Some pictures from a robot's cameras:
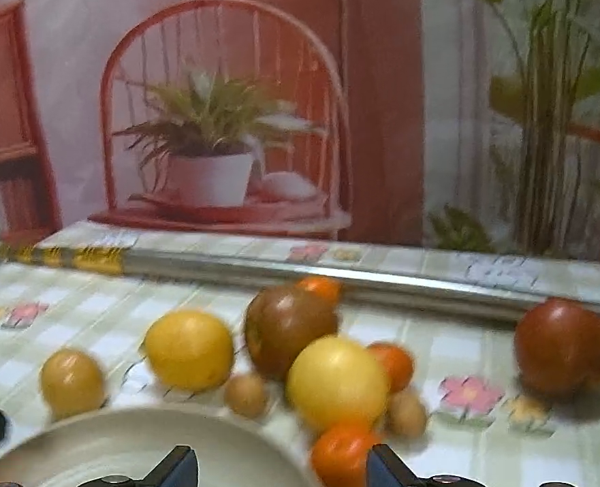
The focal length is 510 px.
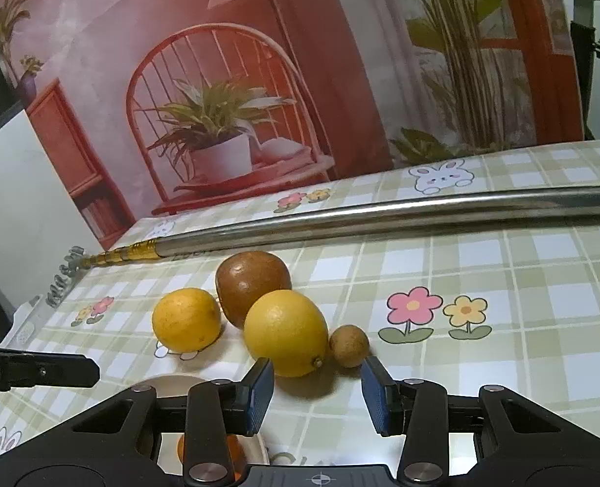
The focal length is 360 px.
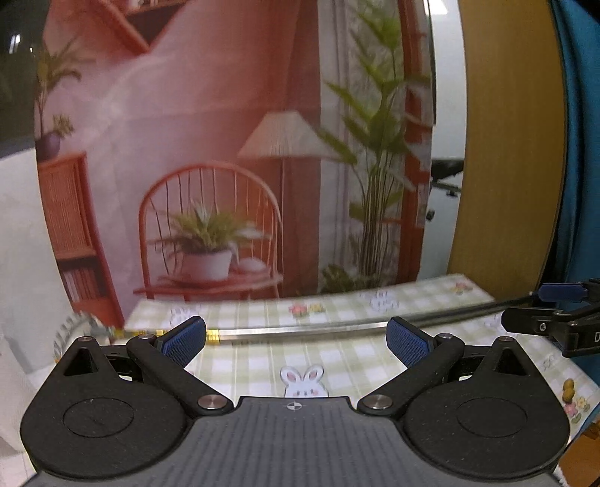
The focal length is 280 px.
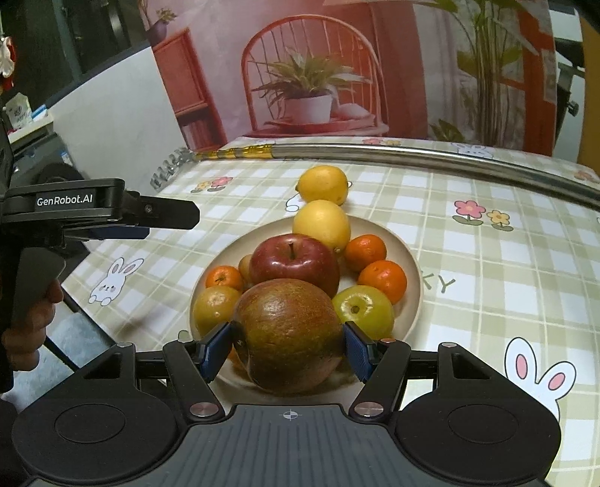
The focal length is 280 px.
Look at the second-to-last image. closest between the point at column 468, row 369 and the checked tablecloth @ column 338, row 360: The point at column 468, row 369
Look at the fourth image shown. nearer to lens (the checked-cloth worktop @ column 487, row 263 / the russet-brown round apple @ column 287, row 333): The russet-brown round apple
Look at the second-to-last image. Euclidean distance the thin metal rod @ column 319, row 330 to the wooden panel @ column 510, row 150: 69.0 centimetres
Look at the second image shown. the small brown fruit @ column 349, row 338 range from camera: 22.7 centimetres
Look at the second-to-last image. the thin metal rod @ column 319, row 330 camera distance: 53.2 centimetres
